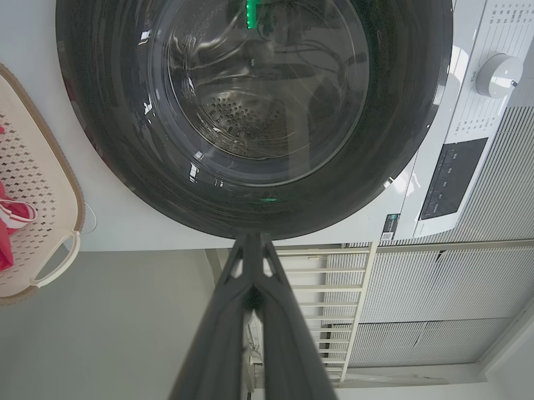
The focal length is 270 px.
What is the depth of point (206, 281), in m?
1.74
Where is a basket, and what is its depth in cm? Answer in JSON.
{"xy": [66, 183], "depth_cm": 46.2}
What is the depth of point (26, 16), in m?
0.33
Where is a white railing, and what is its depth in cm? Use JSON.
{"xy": [327, 289], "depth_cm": 207.2}
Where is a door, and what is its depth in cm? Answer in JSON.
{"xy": [116, 139], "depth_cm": 39.0}
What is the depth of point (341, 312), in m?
2.30
